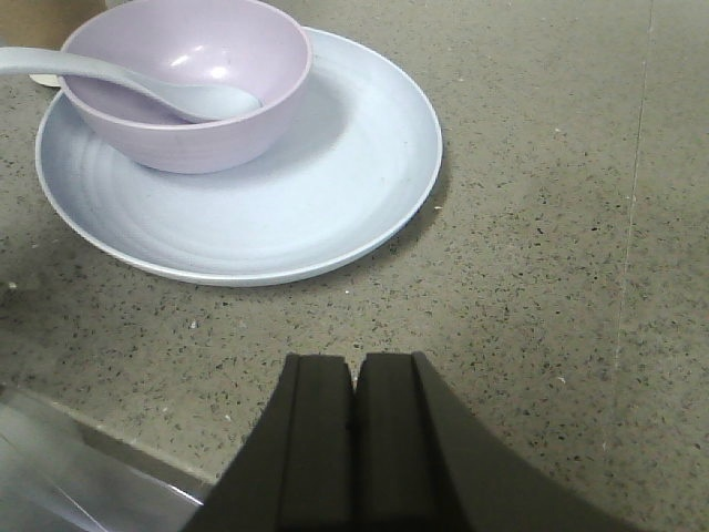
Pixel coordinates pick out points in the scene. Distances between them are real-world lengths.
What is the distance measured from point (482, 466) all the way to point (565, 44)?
46.1cm

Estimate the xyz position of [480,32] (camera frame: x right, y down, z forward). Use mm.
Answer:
(105, -179, 460)

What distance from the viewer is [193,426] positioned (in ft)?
0.753

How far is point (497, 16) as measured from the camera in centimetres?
48.3

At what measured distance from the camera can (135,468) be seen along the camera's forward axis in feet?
0.733

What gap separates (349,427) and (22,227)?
26.4 cm

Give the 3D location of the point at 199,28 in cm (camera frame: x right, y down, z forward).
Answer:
(-9.7, -13.8, 34.8)

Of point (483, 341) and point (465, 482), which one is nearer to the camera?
point (465, 482)

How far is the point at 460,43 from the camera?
0.447m

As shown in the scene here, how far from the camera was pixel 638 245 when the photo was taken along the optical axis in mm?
319

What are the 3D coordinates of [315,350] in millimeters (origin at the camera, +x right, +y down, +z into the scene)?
(-18, 48, 256)

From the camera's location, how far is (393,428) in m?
0.089

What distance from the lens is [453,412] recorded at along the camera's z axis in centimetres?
8.7

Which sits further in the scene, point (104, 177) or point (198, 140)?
point (104, 177)

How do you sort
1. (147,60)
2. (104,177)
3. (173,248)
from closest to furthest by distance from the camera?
(173,248)
(104,177)
(147,60)

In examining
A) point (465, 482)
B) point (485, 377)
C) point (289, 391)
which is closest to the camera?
point (465, 482)

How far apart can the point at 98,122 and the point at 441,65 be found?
0.257 metres

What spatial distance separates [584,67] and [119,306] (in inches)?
15.10

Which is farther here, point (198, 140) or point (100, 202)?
point (100, 202)

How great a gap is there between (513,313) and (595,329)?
0.136 ft

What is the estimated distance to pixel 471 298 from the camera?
284 millimetres

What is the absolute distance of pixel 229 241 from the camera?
288 mm

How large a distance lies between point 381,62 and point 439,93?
0.056m
